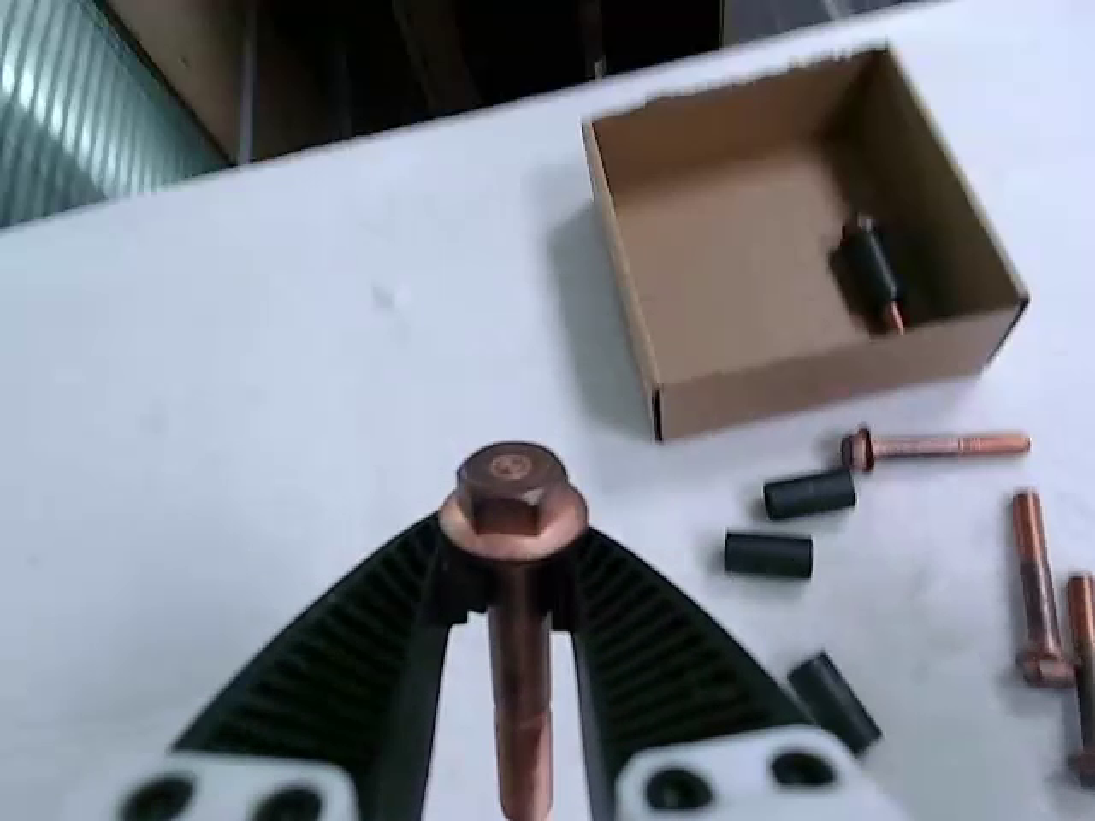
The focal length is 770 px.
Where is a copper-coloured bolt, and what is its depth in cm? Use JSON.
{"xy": [861, 448], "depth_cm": 32.4}
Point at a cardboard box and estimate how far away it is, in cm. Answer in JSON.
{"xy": [728, 189], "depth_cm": 41.1}
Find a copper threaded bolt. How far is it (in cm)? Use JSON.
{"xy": [1044, 662], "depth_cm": 27.9}
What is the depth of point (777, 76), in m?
0.38
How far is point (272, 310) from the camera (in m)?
0.42
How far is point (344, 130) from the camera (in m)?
1.48
